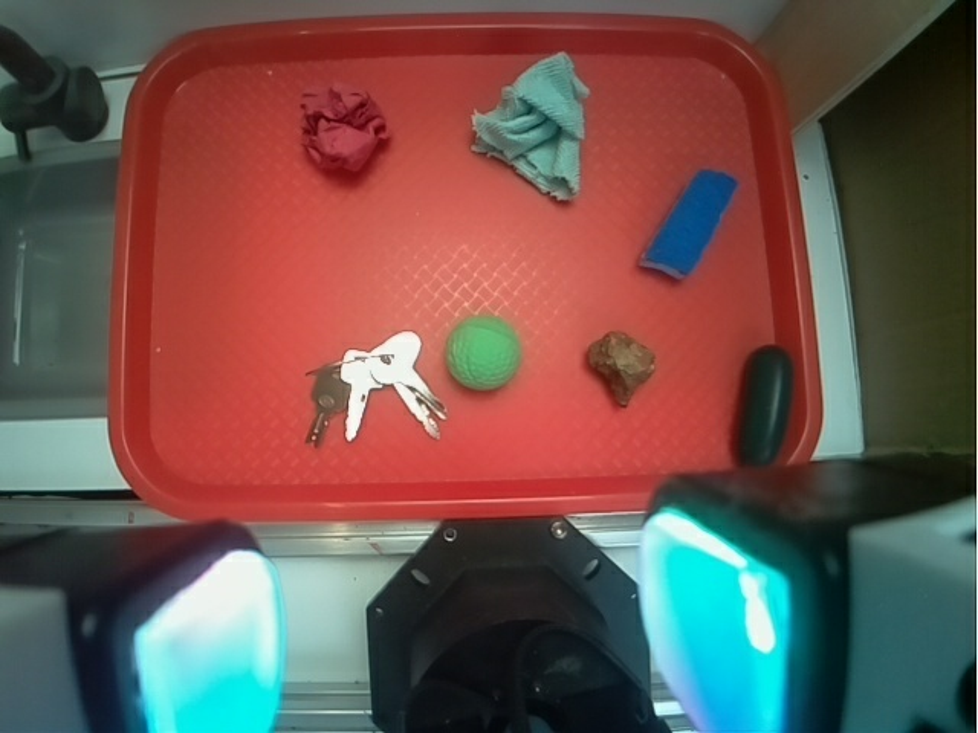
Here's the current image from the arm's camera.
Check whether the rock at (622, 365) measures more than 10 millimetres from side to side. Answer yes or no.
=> Yes.
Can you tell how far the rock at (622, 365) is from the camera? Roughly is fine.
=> The camera is 275 millimetres from the rock at (622, 365).
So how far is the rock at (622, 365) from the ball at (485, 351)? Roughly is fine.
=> Estimated: 78 millimetres.
